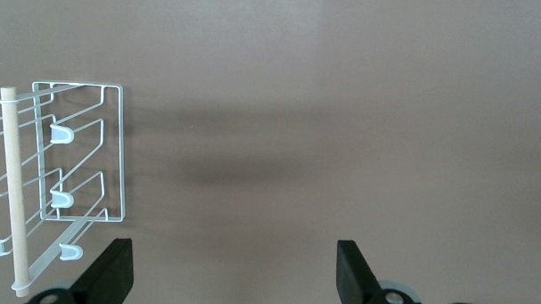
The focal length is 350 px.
how far ahead of the gripper tips is the rack seen at (66, 194) along its axis
[A] 0.237 m
[B] 0.129 m
-> [A] 0.237 m
Tell me the sideways offset of the rack seen at (66, 194) relative to the end effector.
[A] left by 0.217 m
[B] right by 0.217 m
-> [A] left by 0.217 m
